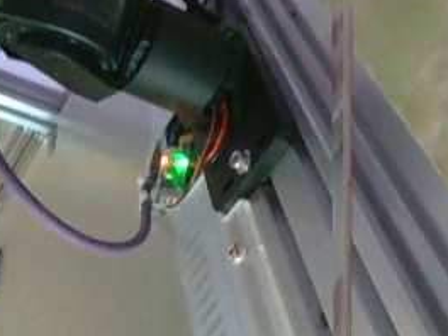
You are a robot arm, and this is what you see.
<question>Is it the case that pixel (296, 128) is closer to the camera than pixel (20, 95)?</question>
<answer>yep</answer>
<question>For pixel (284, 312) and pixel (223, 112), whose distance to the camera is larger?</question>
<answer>pixel (223, 112)</answer>
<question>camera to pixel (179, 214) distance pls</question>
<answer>44.1 cm</answer>
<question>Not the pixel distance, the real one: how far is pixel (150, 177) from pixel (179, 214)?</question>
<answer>6.2 cm</answer>
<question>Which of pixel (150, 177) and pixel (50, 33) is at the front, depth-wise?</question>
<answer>pixel (50, 33)</answer>
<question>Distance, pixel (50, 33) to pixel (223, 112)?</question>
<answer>10.7 cm</answer>
